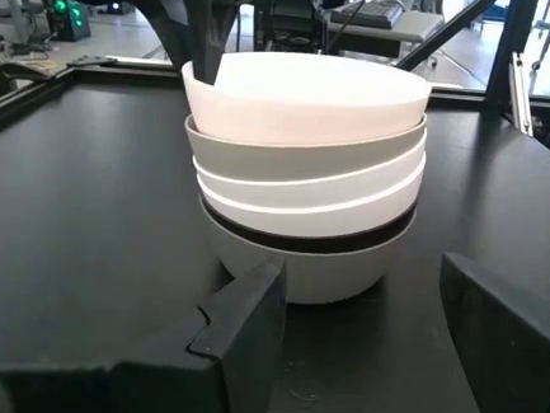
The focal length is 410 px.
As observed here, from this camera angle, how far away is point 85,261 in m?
0.333

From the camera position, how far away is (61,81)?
694 mm

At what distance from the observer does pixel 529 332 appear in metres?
0.061

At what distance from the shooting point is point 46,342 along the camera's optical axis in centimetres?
26.7

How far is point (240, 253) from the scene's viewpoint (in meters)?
0.254

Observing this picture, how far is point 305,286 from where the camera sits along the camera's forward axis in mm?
264

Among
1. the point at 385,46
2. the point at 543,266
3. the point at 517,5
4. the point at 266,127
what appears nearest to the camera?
the point at 266,127

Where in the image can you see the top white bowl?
(299, 92)

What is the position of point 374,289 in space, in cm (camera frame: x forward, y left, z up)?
(30.7, -7.6, -6.3)

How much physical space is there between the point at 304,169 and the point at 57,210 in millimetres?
279

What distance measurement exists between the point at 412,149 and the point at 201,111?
117 millimetres

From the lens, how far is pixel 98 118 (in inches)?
22.85

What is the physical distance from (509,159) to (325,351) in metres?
0.416

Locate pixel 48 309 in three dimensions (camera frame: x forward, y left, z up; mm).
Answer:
(291, 147, -68)

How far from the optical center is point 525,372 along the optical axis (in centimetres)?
6.3

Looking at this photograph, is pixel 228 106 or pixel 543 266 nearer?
pixel 228 106

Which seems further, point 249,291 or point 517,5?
point 517,5

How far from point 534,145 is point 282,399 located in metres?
0.541
